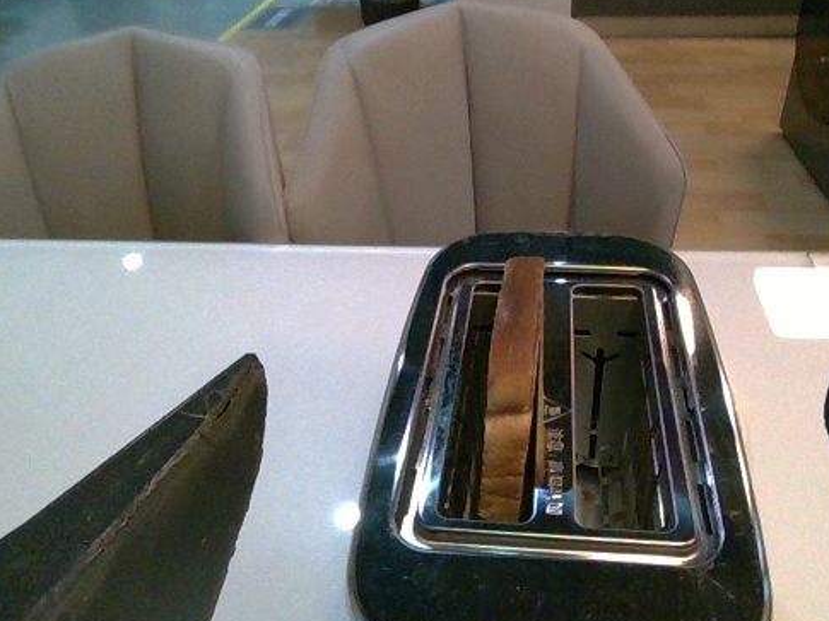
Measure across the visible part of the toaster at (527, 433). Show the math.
Real span ≈ 15.3 cm
Edges: (376, 433), (737, 433)
Apparent span = 737 − 376 = 361 px
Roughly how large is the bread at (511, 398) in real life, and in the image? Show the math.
Real span ≈ 12.1 cm
Edges: (503, 521), (522, 256)
Apparent span = √((522 − 503)² + (521 − 256)²) = 266 px
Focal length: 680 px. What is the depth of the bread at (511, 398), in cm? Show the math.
Distance = focal length × real span / apparent span = 680 × 12.1 / 266 = 30.9 cm
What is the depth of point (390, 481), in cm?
27.0
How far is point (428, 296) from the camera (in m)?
0.372
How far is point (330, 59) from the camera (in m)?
0.845
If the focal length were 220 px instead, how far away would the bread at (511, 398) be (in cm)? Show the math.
Distance = focal length × real span / apparent span = 220 × 12.1 / 266 = 10.0 cm
